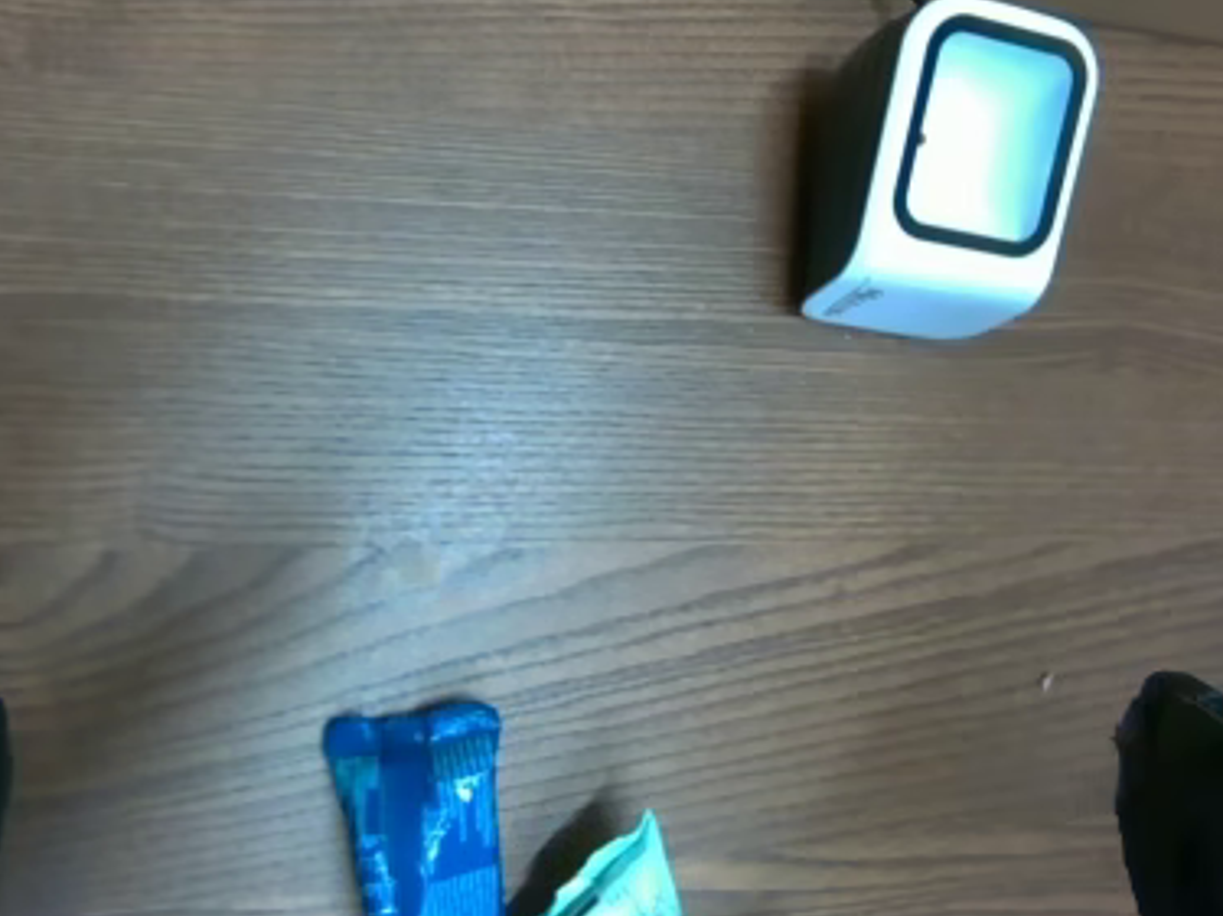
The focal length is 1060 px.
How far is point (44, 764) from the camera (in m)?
0.355
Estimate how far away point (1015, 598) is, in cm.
46.9
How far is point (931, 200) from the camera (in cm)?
40.5
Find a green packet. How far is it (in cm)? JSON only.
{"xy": [634, 875], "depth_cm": 38.2}
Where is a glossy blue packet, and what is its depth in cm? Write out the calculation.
Position in the image: (409, 761)
Edges: (349, 825), (493, 820)
Apparent span = sqrt((493 - 349)^2 + (825 - 820)^2) = 144 px
Actual span ≈ 5.0 cm
Distance from the camera = focal length * actual span / apparent span = 1060 * 5.0 / 144 = 36.8 cm
